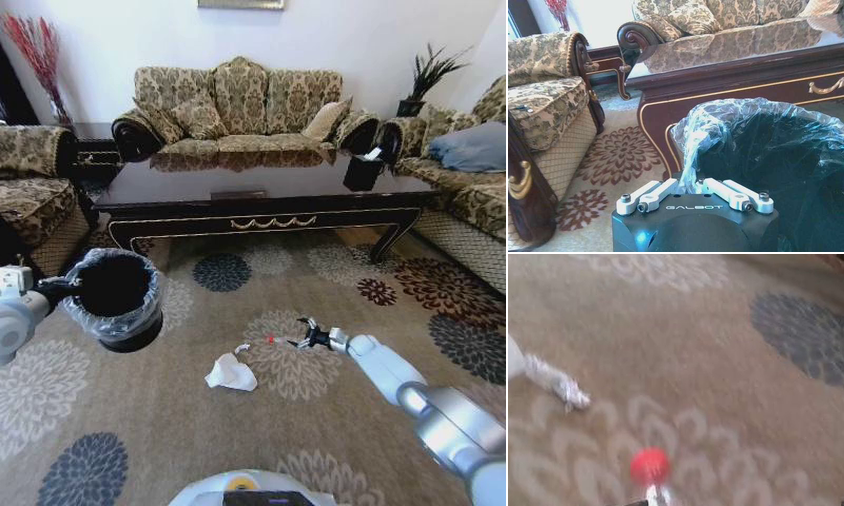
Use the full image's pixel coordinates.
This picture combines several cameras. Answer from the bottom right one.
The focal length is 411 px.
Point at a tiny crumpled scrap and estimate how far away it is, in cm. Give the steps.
Pixel: (558, 381)
Edges: (548, 391), (563, 371)
Size in pixels = sqrt((563 - 548)^2 + (391 - 371)^2) = 25 px
Actual size: about 2.5 cm
Distance from the camera = focal length * actual size / size in pixels = 411 * 2.5 / 25 = 41.1 cm
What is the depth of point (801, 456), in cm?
48.1
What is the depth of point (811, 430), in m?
0.530
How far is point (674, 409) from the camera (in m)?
0.463
